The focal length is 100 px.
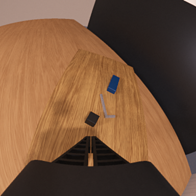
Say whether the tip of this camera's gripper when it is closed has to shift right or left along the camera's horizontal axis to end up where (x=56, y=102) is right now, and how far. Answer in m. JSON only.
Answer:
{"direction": "left", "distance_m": 0.101}

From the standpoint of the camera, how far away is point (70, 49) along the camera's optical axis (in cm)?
43.6

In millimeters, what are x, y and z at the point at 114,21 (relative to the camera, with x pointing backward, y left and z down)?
(-775, -174, -776)

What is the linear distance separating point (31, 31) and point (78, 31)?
1.256 feet

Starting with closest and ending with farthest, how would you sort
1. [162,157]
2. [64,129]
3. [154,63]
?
[64,129]
[162,157]
[154,63]

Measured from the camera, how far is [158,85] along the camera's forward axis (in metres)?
0.591

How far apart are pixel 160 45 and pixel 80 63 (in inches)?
21.73

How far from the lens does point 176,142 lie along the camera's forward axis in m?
0.295

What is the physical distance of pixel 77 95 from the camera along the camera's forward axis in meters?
0.283

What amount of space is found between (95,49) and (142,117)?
0.437m

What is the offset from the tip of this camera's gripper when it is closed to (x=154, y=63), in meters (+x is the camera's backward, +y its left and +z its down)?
(-0.447, -0.409, -0.305)

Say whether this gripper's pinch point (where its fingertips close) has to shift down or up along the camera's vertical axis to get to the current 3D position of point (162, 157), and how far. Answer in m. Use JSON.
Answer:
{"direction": "down", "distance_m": 0.139}

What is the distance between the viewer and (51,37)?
1.582 ft

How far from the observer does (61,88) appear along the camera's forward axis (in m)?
0.278

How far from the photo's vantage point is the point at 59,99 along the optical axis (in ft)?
0.840

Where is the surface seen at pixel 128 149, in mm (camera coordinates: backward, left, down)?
(-230, -85, 138)

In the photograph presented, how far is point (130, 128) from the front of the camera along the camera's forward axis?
27.0 centimetres

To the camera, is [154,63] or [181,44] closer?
[181,44]

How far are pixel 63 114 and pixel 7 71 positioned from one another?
28.8 centimetres

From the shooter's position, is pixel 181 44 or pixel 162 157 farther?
pixel 181 44

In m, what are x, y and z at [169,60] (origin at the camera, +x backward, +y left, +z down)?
(-0.479, -0.460, -0.242)

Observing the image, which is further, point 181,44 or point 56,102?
point 181,44

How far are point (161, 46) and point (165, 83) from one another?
250 millimetres

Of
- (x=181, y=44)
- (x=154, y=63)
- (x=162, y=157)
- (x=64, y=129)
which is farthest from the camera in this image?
(x=154, y=63)

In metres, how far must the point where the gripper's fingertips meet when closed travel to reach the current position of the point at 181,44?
0.681

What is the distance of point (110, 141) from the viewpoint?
0.757 feet

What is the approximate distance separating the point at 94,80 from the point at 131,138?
22.6cm
